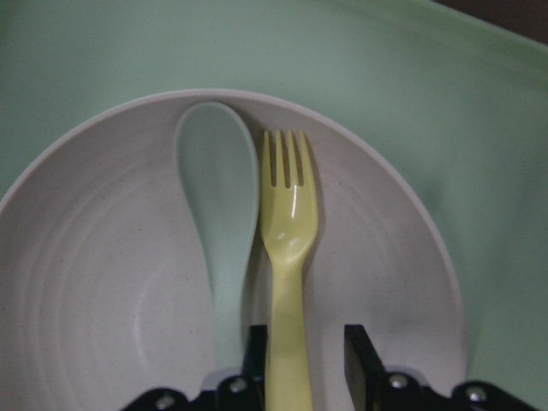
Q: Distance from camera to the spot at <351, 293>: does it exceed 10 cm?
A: Yes
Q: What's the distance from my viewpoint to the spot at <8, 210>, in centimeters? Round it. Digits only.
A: 16
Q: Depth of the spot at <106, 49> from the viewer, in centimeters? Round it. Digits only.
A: 19
